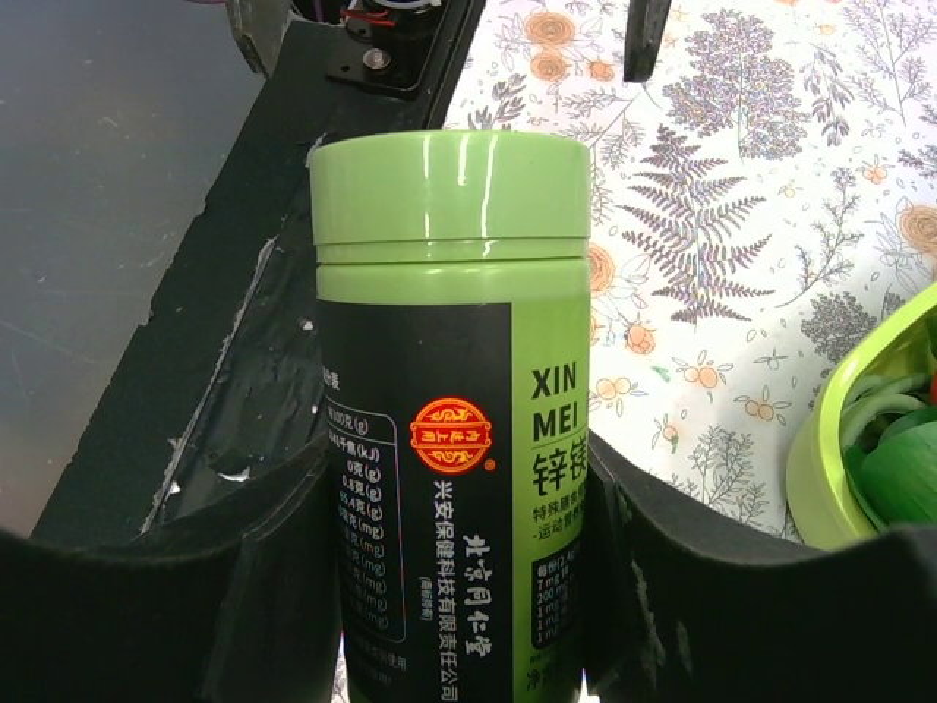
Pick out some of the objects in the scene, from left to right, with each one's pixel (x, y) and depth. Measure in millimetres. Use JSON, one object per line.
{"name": "green bowl", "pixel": [824, 511], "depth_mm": 246}
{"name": "green vegetable", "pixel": [854, 459], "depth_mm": 235}
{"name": "green vegetable", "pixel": [865, 410], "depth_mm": 260}
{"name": "green vegetable", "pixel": [898, 481], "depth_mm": 211}
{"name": "green vegetable", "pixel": [915, 381], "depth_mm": 280}

